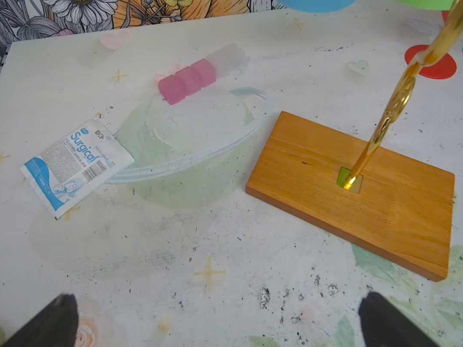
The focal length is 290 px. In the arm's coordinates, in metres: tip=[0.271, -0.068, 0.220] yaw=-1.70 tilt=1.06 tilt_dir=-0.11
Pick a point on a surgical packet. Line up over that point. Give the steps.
Surgical packet: pixel (77, 165)
Spot straight below the gripper: (230, 340)
Error right in the image ≈ -0.195 m
Error up in the image ≈ 0.182 m
Image right, in the arm's axes = (cos(yaw), sin(yaw)) = (cos(-1.70), sin(-1.70)) = (-0.129, -0.992)
Image up, in the arm's axes = (-sin(yaw), cos(yaw)) = (0.992, -0.129)
Move = error right × image right + error up × image up = -0.195 × (-0.129, -0.992) + 0.182 × (0.992, -0.129) = (0.206, 0.170) m
Goal = tip + move = (0.271, -0.068) + (0.206, 0.170) = (0.477, 0.102) m
Length of the move = √(0.206² + 0.170²) = 0.267 m
Lined up already (within 0.02 m)? 0.267 ≥ 0.02, so no
